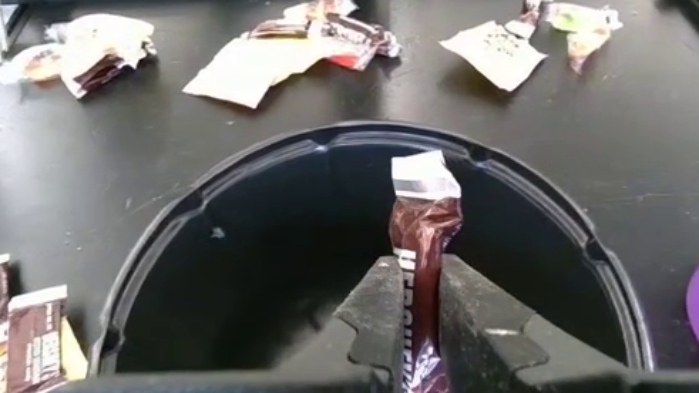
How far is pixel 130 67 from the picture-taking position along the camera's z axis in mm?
452

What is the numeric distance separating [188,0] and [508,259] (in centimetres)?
46.5

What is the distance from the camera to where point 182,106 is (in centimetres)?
41.6

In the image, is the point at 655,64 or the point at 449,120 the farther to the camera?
the point at 655,64

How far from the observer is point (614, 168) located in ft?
1.173

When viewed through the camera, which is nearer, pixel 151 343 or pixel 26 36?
pixel 151 343

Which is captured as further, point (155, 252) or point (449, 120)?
point (449, 120)

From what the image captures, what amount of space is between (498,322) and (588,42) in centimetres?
44.9

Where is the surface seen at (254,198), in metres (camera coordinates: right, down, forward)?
(-0.042, 0.001, 0.206)

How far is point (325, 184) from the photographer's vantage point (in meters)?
0.226

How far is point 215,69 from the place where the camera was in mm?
435

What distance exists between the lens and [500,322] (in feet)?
0.232

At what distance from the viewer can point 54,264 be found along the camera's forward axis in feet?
1.060

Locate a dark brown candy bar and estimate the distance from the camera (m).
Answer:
[424,259], 0.101 m

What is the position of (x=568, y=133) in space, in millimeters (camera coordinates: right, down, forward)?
(186, -54, 383)

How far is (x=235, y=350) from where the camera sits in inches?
9.48

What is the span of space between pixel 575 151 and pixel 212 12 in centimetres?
39.2

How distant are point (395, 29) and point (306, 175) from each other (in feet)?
1.034

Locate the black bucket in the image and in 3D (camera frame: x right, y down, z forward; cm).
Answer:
(174, 286), at (-6.8, 3.5, 18.4)
